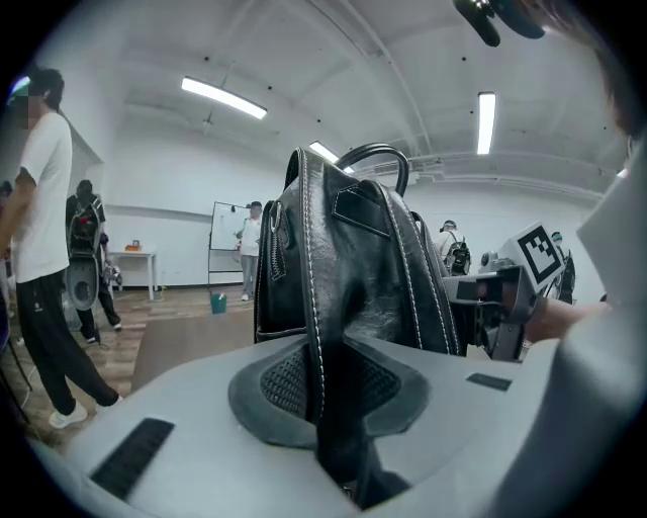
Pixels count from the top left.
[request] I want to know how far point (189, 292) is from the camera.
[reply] 87.7 inches
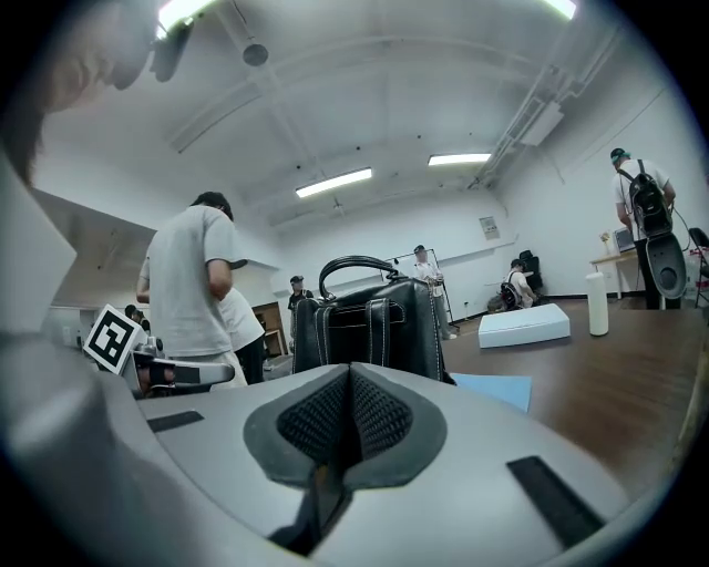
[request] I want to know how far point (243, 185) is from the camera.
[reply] 95.0 inches
